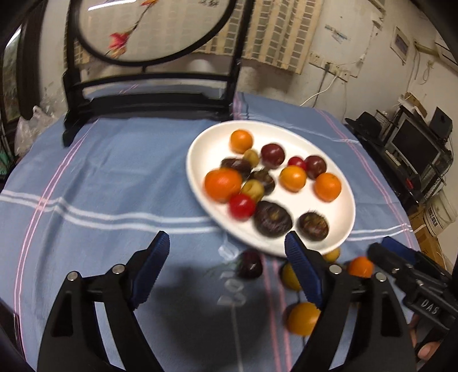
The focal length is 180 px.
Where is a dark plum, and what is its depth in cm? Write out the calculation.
Position in the image: (250, 263)
Endpoints: (236, 264), (262, 264)
Size in the image = 262 − 236 = 26 px
Physical size ≈ 2.3 cm
Depth = focal length × physical size ÷ size in the image = 180 × 2.3 ÷ 26 = 15.9 cm
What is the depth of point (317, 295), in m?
0.062
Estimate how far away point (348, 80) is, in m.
0.815
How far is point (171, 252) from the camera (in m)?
0.161
